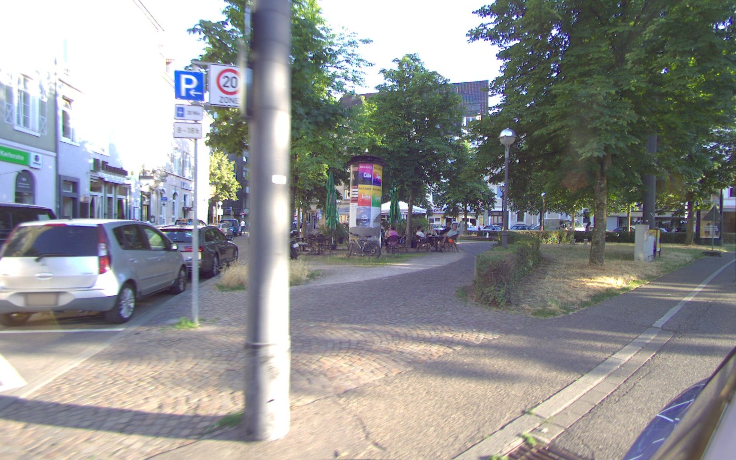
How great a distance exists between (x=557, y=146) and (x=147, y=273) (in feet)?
41.9

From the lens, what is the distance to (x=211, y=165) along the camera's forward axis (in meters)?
51.3

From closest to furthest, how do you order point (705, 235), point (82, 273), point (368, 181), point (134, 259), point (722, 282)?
point (82, 273), point (134, 259), point (722, 282), point (368, 181), point (705, 235)

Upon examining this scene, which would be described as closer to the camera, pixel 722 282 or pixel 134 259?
pixel 134 259

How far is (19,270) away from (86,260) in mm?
830

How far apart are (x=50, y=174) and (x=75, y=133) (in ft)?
10.1

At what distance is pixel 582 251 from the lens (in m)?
16.5

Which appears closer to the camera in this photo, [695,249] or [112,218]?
[112,218]

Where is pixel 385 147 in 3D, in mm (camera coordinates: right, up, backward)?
(1115, 3715, -18721)

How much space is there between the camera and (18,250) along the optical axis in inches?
207

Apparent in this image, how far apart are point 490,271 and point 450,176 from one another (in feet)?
46.9

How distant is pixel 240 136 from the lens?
390 inches

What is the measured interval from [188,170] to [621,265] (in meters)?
37.7

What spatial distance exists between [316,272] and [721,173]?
1014 inches

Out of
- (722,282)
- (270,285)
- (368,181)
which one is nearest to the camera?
(270,285)

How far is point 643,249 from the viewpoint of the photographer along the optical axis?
14.0m

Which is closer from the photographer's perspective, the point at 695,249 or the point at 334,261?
the point at 334,261

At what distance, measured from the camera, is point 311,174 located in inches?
1020

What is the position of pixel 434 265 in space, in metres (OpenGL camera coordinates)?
(2.26, -1.21, -12.09)

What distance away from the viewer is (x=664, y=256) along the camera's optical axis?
15286mm

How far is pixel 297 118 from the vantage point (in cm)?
280

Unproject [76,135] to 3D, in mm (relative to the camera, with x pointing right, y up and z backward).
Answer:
(-15504, 4687, -20558)

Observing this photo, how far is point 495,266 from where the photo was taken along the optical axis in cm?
684
